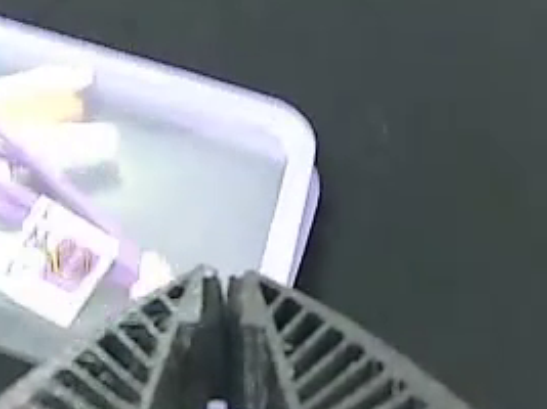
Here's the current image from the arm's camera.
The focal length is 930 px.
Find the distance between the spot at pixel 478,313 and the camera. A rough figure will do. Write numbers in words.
Thirty-five centimetres.

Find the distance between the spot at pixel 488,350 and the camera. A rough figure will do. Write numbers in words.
Thirty-four centimetres.

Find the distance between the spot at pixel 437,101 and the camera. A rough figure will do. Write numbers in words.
Forty centimetres.

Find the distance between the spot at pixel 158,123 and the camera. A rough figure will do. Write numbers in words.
Thirty-seven centimetres.

